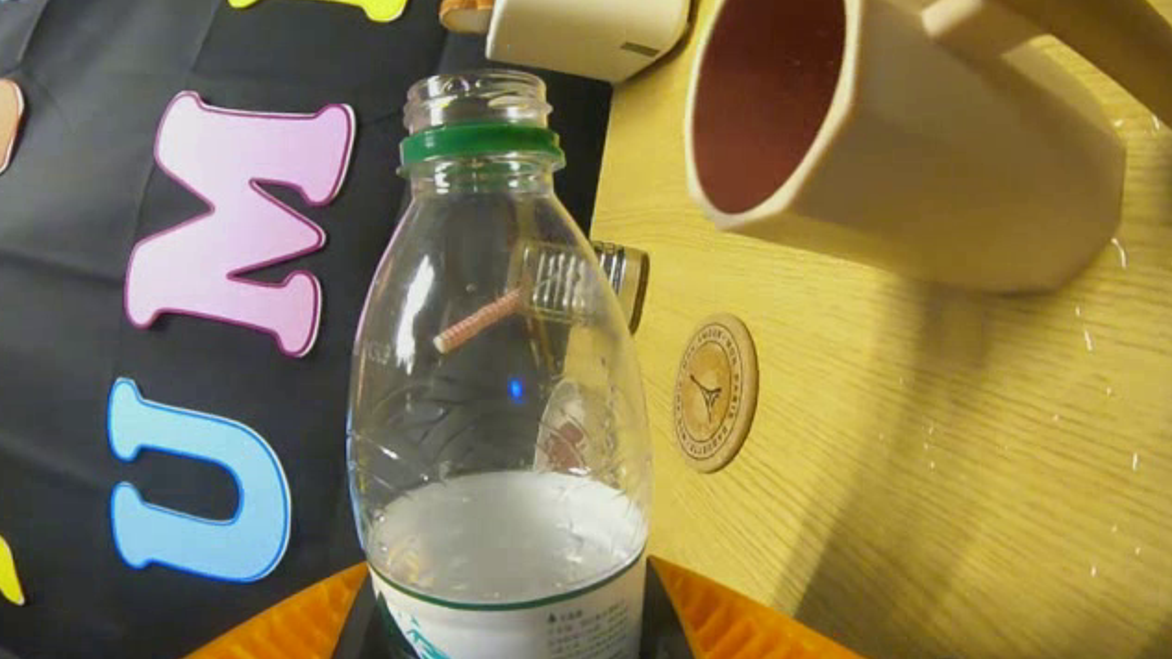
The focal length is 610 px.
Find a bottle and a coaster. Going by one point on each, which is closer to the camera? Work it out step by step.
Bottle: pixel (502, 445), depth: about 10.2 cm
Coaster: pixel (713, 391), depth: about 35.8 cm
Comparison: 10.2 < 35.8
Closer: bottle
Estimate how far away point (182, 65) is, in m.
0.70
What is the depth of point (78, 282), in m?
0.69
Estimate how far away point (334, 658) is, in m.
0.10
